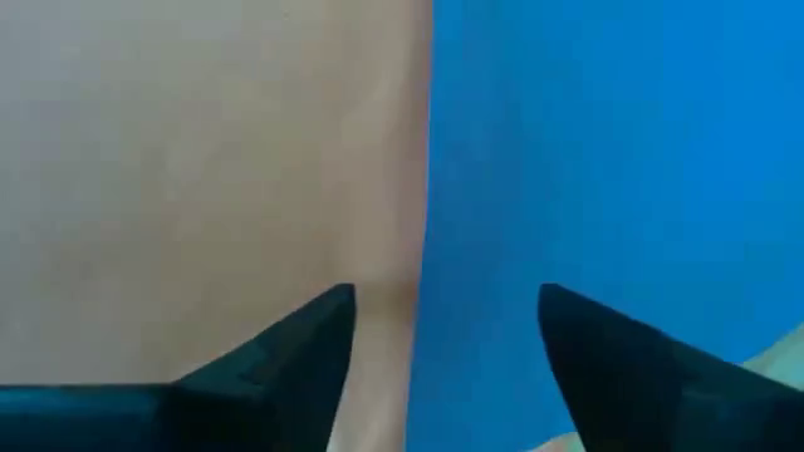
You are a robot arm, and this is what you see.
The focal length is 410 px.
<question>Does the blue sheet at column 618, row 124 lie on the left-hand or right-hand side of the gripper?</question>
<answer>Right</answer>
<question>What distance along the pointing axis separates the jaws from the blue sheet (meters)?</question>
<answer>0.038 m</answer>
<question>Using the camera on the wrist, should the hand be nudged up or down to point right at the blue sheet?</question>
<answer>Up</answer>
